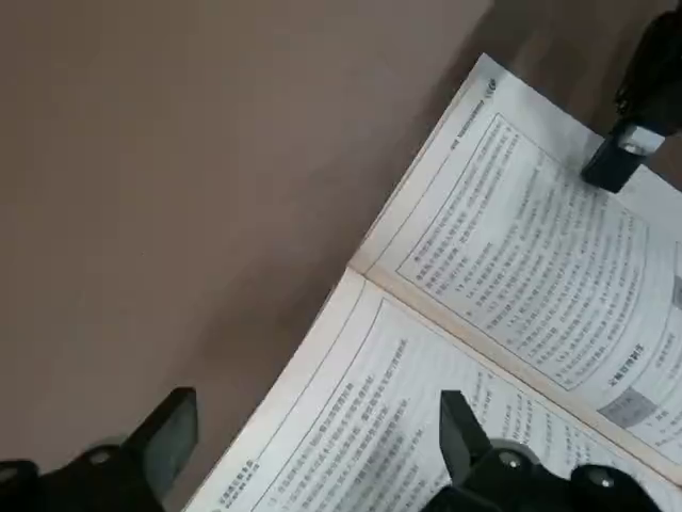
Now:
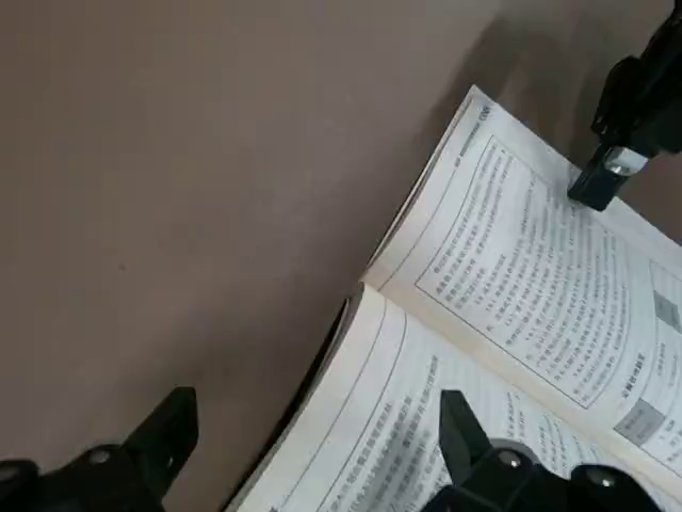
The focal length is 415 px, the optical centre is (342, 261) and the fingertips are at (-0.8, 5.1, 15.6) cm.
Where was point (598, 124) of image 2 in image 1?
[620, 95]
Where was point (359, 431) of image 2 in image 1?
[320, 407]
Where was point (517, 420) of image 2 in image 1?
[482, 399]
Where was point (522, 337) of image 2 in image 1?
[504, 323]
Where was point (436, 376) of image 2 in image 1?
[401, 359]
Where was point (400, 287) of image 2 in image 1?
[382, 273]
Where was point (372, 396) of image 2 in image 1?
[334, 378]
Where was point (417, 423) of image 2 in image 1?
[377, 401]
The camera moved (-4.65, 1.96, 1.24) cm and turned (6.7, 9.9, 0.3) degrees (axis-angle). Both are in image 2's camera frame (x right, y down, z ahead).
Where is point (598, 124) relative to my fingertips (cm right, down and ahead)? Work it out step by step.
Match in image 1: (620, 95)
Lens distortion: small
Corrected for the turn = (620, 95) rotated by (-6.7, -9.9, -0.3) degrees = (518, 160)
Shift in x = 518 − 598 = -80 px
Pixels from centre = 518 − 342 = 176 px
Depth = (focal length × move right − pixels from centre × move ahead) / shift = (415 × (-4.65) − 176 × 1.24) / (-80) = (-1929.75 − 218.24) / (-80) = -2147.99 / (-80) = 26.8 cm
Right of the camera ≈ 16.7 cm
Down from the camera ≈ -9.0 cm
Offset = (right, down, depth) − fingertips = (16.7, -9.0, 26.8) − (-0.8, 5.1, 15.6) = (17.5, -14.1, 11.2) cm
Between the fingers? no
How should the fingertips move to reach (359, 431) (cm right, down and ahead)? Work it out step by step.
Match in image 1: (320, 407)
Lens distortion: small
Corrected for the turn = (320, 407) rotated by (-6.7, -9.9, -0.3) degrees = (245, 469)
Shift in x = 245 − 359 = -114 px
Pixels from centre = 245 − 342 = -97 px
Depth = (focal length × move right − pixels from centre × move ahead) / shift = (415 × (-4.65) − (-97) × 1.24) / (-114) = (-1929.75 − (-120.28)) / (-114) = -1809.47 / (-114) = 15.9 cm
Right of the camera = (x − centre x) × depth / focal length = (359 − 342) × 15.9 / 415 = 0.7 cm
Down from the camera = (y − centre y) × depth / focal length = (431 − 261) × 15.9 / 415 = 6.5 cm
Offset = (right, down, depth) − fingertips = (0.7, 6.5, 15.9) − (-0.8, 5.1, 15.6) = (1.5, 1.4, 0.3) cm
Between the fingers? maybe
